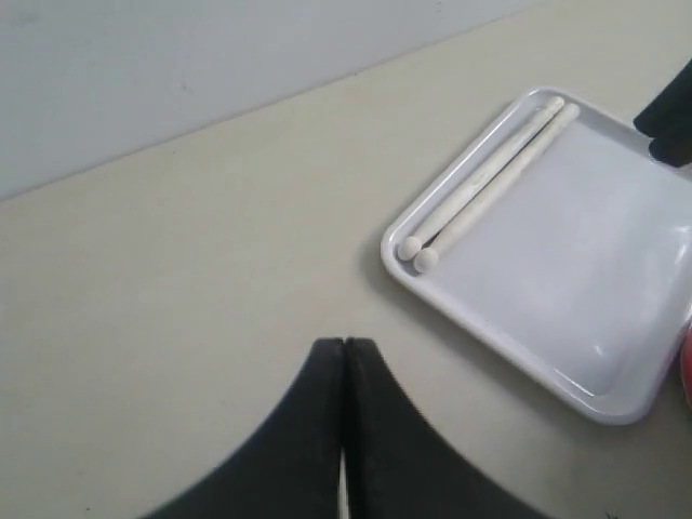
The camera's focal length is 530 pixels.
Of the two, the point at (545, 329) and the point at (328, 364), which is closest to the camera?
the point at (328, 364)

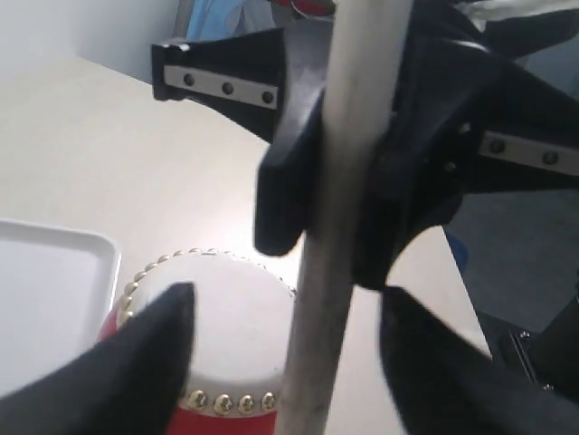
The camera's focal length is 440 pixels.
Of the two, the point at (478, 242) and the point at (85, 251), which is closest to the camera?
the point at (85, 251)

